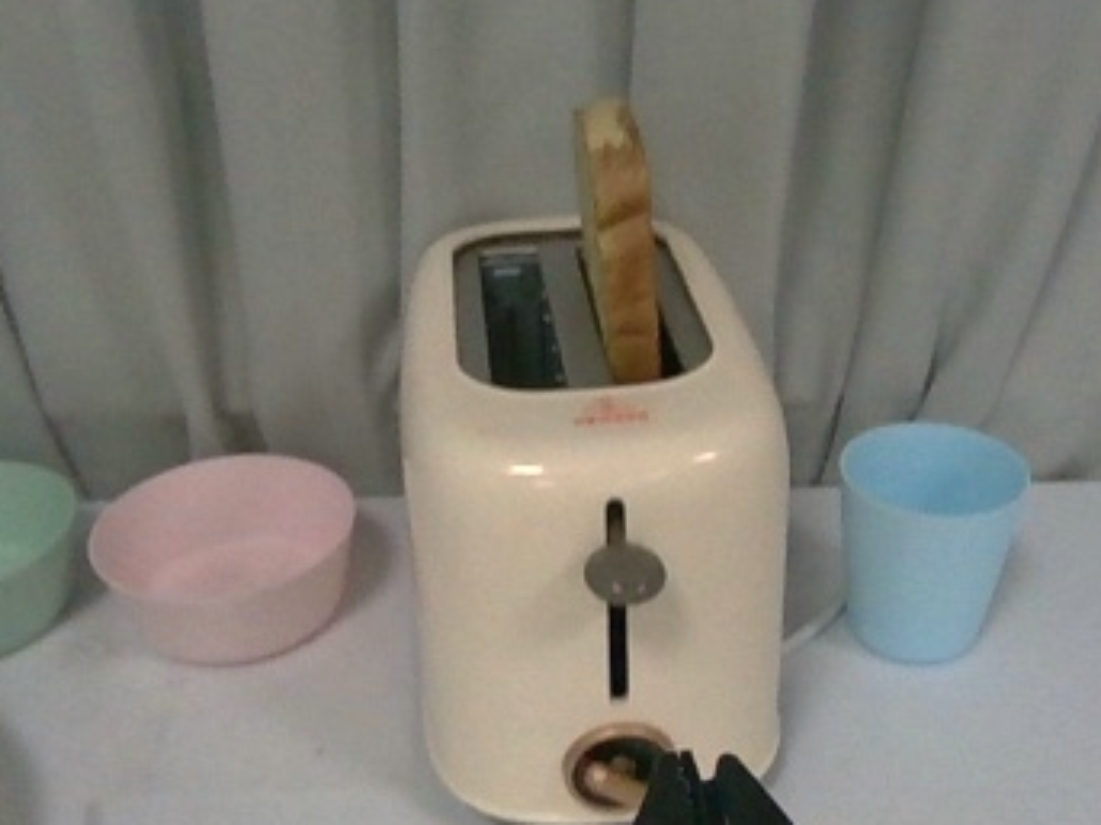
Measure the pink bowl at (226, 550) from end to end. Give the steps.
Actual span ~ 11.7 cm
Edges: (91, 560), (348, 560)
Span in pixels = 348 - 91 = 257 px
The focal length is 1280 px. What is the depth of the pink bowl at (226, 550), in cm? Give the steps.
Depth = focal length * actual span / span in pixels = 1280 * 11.7 / 257 = 58.3 cm
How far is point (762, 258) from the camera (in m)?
0.56
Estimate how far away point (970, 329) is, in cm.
59.1
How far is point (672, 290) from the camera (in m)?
0.50
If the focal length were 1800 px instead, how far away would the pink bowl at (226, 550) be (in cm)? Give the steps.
Depth = focal length * actual span / span in pixels = 1800 * 11.7 / 257 = 81.9 cm
